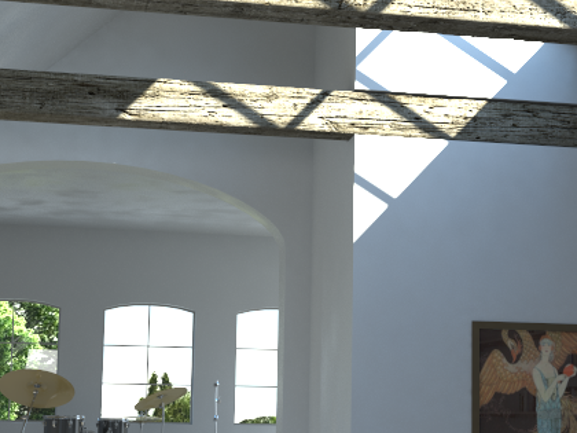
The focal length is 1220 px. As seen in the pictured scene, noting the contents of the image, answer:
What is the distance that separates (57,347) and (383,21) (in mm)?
8585

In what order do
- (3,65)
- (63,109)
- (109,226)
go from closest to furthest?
(63,109)
(3,65)
(109,226)

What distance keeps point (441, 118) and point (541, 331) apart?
1.31 metres

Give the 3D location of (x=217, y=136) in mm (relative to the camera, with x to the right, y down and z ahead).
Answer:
(-452, -509, 7866)

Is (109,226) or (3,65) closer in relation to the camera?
(3,65)

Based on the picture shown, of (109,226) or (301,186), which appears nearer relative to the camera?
(301,186)

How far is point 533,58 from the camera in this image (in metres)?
6.93

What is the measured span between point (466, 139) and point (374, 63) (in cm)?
66

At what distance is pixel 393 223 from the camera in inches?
262

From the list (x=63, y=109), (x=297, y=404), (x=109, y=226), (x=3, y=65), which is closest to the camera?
(x=63, y=109)

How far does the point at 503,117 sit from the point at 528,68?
32cm

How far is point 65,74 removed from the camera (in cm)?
649

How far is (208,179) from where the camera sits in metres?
7.81

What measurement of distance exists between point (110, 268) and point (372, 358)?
6.67 metres

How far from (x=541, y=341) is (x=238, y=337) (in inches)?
261

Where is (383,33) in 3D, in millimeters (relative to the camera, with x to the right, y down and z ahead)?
(532, -1012, 6803)

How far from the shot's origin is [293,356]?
7.72 metres

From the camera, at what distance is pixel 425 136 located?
6.77 metres

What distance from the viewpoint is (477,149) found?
6.79 metres

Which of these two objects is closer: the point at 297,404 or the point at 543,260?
the point at 543,260

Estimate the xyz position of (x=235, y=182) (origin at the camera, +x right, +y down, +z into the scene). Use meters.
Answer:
(-0.34, -0.22, 7.84)

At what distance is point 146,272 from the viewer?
12814 millimetres

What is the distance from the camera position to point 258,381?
12932 mm
